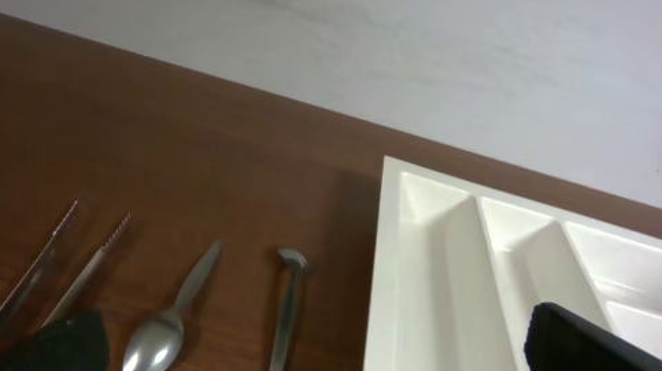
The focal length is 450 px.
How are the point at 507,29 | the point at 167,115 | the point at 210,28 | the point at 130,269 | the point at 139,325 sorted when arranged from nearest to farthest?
the point at 139,325 → the point at 130,269 → the point at 167,115 → the point at 507,29 → the point at 210,28

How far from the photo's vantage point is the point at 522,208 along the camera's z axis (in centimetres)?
42.9

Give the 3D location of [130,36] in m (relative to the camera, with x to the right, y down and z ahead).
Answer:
(-0.277, -0.207, 0.601)

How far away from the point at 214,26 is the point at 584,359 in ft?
1.949

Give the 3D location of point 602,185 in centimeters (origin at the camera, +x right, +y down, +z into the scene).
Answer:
(38.1, 0.0, 62.9)

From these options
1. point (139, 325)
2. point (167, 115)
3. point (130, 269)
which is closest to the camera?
point (139, 325)

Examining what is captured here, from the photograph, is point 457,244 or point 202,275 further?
point 457,244

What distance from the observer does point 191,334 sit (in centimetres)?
28.0

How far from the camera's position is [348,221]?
0.421 m

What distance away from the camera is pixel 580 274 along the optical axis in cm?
36.8

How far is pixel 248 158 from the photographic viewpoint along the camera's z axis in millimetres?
465

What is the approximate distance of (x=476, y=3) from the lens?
1.744 ft

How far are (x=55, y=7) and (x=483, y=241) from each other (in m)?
0.625

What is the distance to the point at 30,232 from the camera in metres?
0.310

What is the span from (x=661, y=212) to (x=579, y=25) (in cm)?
29.7

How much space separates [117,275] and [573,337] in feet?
0.958

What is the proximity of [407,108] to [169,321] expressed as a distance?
435 mm

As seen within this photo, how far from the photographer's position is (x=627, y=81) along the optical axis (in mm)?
555

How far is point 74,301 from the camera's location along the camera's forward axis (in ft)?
0.904

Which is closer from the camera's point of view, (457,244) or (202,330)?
(202,330)

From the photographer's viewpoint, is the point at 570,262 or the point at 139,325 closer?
the point at 139,325

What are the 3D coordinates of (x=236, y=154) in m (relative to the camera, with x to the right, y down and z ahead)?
(-0.100, -0.033, 0.466)

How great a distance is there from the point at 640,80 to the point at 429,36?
267 millimetres
